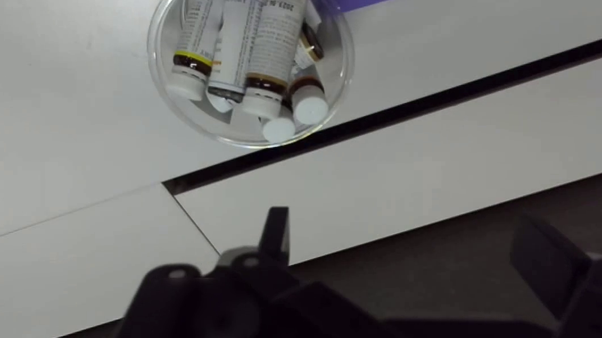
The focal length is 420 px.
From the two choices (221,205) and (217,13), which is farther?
(221,205)

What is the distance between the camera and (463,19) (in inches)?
12.32

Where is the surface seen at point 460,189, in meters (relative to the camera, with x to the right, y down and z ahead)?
(0.169, 0.022, 0.433)

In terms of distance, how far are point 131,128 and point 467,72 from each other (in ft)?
0.92

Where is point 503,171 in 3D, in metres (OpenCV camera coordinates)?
(0.211, 0.003, 0.424)

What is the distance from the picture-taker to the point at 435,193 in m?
0.43

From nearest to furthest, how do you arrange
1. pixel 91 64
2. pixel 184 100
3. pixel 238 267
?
pixel 238 267 → pixel 184 100 → pixel 91 64

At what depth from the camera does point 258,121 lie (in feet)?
0.95

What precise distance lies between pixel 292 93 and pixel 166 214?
218 millimetres

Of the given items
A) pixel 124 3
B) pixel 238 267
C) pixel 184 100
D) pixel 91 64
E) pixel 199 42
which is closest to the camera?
pixel 238 267

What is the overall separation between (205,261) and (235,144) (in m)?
0.22

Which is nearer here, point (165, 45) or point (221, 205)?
point (165, 45)

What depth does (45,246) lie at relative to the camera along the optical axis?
0.42m

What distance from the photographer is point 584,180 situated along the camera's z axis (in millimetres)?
454

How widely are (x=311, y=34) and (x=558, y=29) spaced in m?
0.22

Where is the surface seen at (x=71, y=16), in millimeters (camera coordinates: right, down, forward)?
(-152, -102, 289)

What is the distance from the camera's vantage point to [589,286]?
9.5 centimetres

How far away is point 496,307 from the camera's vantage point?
408mm

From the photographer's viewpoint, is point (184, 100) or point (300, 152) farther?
point (300, 152)

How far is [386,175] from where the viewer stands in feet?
1.34

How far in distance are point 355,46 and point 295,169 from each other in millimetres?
128

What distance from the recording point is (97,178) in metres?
0.38

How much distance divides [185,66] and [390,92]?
176 millimetres
